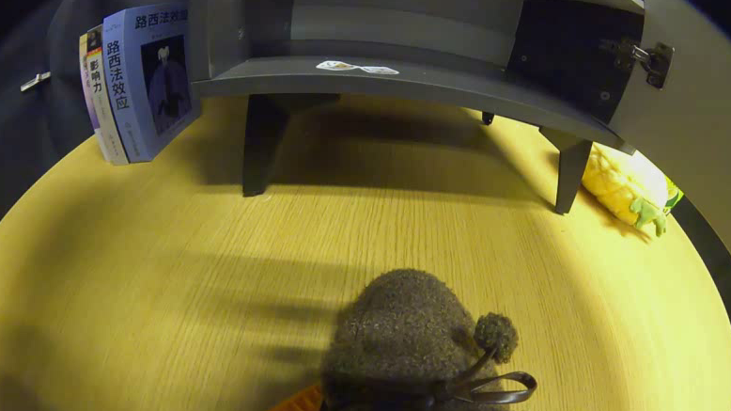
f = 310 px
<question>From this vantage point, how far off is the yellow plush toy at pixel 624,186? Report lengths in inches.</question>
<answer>10.6 in</answer>
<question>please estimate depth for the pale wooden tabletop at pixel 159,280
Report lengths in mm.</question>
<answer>182 mm</answer>
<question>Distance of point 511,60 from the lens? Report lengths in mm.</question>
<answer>418 mm</answer>
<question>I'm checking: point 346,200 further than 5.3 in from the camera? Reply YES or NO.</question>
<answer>YES</answer>
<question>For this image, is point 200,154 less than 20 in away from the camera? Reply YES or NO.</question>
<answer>YES</answer>
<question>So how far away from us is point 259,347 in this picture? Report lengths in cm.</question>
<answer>15.3 cm</answer>
